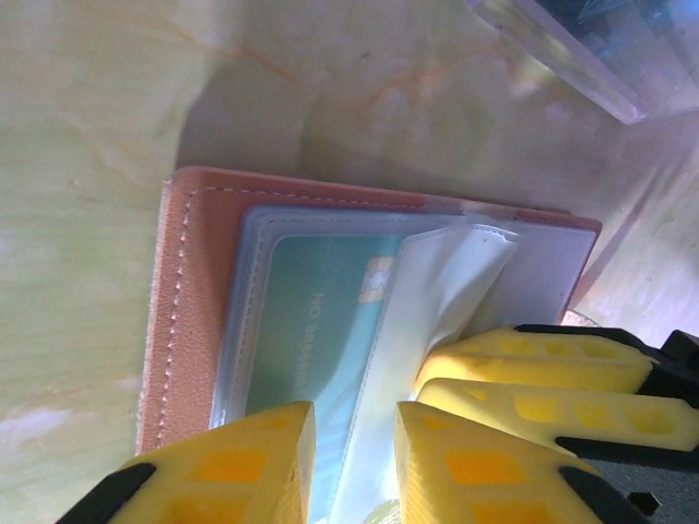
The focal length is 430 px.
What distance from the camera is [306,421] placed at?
3.16 inches

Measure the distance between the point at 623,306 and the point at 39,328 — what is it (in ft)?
0.903

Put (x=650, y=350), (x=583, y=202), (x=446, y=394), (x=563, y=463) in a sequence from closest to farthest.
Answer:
1. (x=563, y=463)
2. (x=446, y=394)
3. (x=650, y=350)
4. (x=583, y=202)

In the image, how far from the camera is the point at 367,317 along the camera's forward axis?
100 millimetres

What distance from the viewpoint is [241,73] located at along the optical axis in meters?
0.070

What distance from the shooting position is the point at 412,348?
120mm

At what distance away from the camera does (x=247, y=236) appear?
75 millimetres

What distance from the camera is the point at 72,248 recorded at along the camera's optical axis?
2.59 inches

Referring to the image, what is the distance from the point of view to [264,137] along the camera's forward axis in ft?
0.253

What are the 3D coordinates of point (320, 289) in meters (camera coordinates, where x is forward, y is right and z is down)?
(0.088, -0.006, 0.006)

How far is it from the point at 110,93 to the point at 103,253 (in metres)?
0.025

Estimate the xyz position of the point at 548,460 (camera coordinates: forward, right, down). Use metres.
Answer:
(0.065, 0.030, 0.030)

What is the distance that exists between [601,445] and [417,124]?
0.080 metres

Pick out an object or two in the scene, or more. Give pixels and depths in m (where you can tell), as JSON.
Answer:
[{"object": "clear tray", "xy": [590, 44]}, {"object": "teal credit card", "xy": [317, 328], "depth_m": 0.091}, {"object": "card holder", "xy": [180, 295], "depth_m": 0.076}]

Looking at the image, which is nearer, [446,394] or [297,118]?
[297,118]

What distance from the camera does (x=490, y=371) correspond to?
0.125 meters

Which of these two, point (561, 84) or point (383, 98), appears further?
point (561, 84)

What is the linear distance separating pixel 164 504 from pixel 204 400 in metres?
0.031
